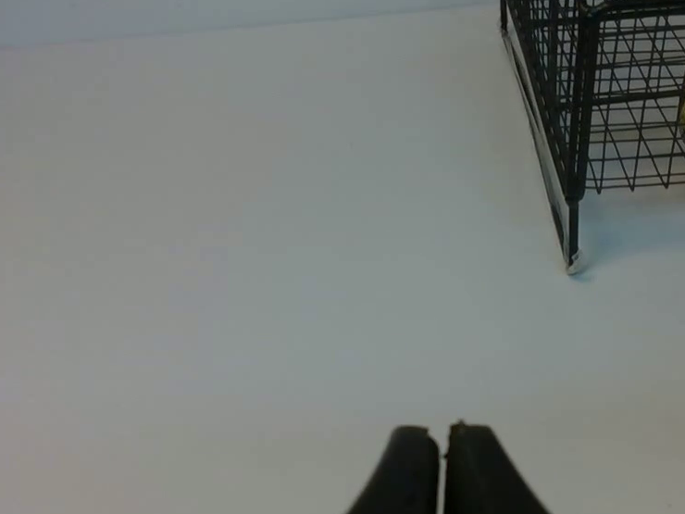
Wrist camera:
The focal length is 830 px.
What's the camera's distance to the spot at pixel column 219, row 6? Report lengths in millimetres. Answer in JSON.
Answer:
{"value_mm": 562}
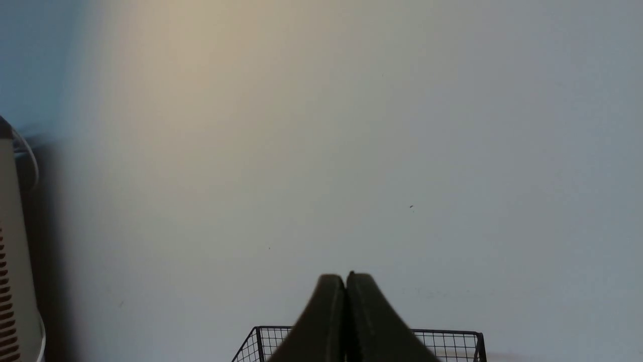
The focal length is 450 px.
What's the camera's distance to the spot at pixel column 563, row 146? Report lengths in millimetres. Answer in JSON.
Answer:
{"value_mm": 550}
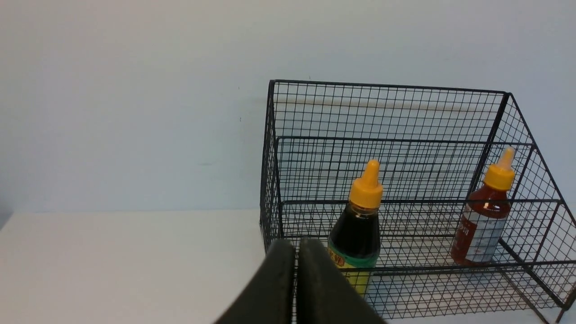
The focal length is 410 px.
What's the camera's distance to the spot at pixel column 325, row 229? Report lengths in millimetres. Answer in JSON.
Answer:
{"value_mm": 657}
